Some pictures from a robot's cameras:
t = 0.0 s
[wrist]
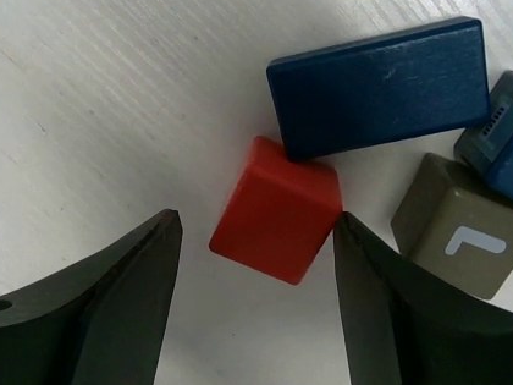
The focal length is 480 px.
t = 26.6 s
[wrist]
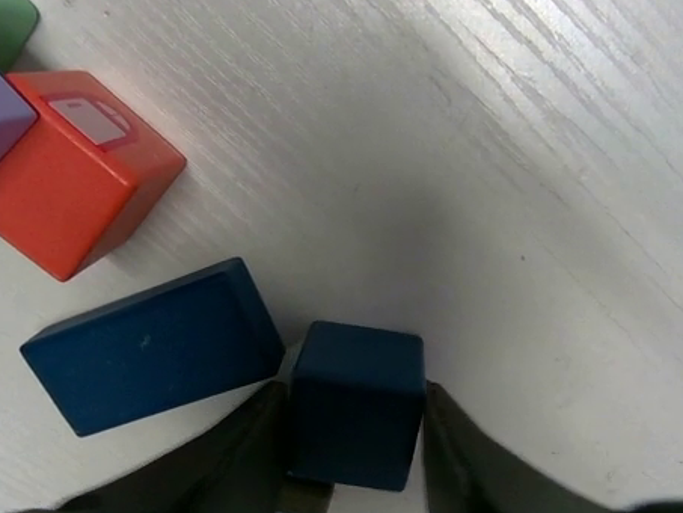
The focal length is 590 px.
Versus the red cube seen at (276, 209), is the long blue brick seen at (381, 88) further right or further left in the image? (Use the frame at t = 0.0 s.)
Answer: right
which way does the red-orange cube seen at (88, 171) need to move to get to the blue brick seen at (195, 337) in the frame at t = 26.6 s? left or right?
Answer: right
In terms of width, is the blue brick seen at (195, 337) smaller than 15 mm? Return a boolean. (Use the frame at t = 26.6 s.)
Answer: false
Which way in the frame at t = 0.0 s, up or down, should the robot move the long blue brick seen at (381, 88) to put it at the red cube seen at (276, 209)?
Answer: down
